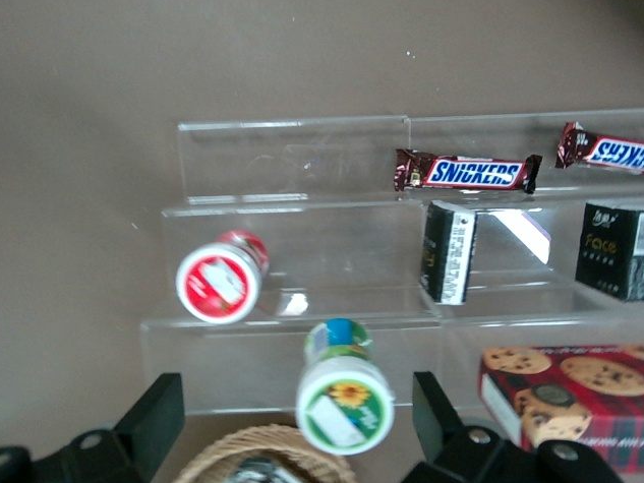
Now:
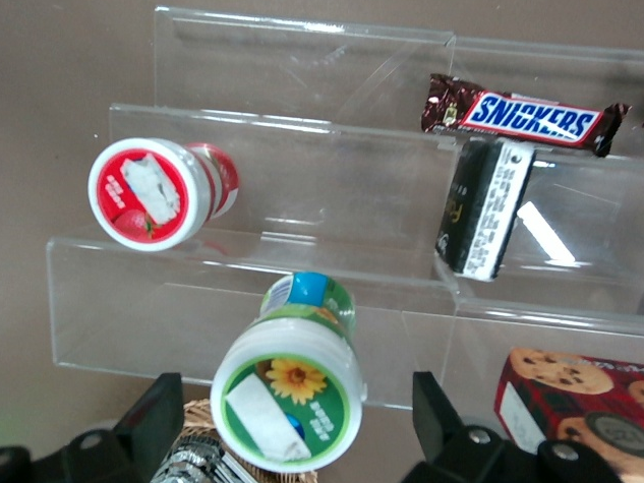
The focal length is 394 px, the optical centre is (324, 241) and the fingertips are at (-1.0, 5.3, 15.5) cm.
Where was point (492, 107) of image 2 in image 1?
[445, 169]
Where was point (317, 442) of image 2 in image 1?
[368, 431]
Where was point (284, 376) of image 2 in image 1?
[342, 393]
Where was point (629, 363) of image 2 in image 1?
[563, 346]
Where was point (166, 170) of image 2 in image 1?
[231, 267]
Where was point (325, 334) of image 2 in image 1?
[361, 363]
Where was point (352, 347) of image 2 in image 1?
[378, 367]
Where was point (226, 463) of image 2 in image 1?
[279, 475]
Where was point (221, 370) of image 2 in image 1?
[303, 396]
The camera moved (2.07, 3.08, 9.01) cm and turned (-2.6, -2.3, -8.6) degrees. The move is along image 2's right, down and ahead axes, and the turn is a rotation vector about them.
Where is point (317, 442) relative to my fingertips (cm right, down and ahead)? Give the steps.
Same point in image 1: (368, 431)
Lens distortion: small
Without the rotation = (368, 431) rotated by (2.6, 2.3, 8.6) degrees = (356, 416)
Disparity in x = 356 − 317 = 39 px
Pixels from centre = 356 − 324 = 32 px
Depth = (focal length × move right − pixels from centre × move ahead) ÷ disparity = (394 × 2.07 − 32 × 9.01) ÷ 39 = (815.58 − 288.32) ÷ 39 = 527.26 ÷ 39 = 13.5 cm
Right of the camera = (x − centre x) × depth ÷ focal length = (317 − 324) × 13.5 ÷ 394 = -0.2 cm
Down from the camera = (y − centre y) × depth ÷ focal length = (442 − 241) × 13.5 ÷ 394 = 6.9 cm
Offset = (right, down, depth) − fingertips = (-0.2, 6.9, 13.5) − (-1.0, 5.3, 15.5) = (0.8, 1.6, -2.0) cm
Would closing now pinch that exact spot? maybe
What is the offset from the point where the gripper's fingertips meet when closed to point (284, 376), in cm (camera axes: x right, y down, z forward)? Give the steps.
Same point in image 1: (342, 393)
Lens distortion: small
Without the rotation = (342, 393) rotated by (2.6, 2.3, 8.6) degrees = (336, 375)
Disparity in x = 336 − 284 = 52 px
Pixels from centre = 336 − 324 = 12 px
Depth = (focal length × move right − pixels from centre × move ahead) ÷ disparity = (394 × 2.07 − 12 × 9.01) ÷ 52 = (815.58 − 108.12) ÷ 52 = 707.46 ÷ 52 = 13.6 cm
Right of the camera = (x − centre x) × depth ÷ focal length = (284 − 324) × 13.6 ÷ 394 = -1.4 cm
Down from the camera = (y − centre y) × depth ÷ focal length = (376 − 241) × 13.6 ÷ 394 = 4.7 cm
Offset = (right, down, depth) − fingertips = (-1.4, 4.7, 13.6) − (-1.0, 5.3, 15.5) = (-0.4, -0.6, -1.9) cm
Would closing now pinch that exact spot? yes
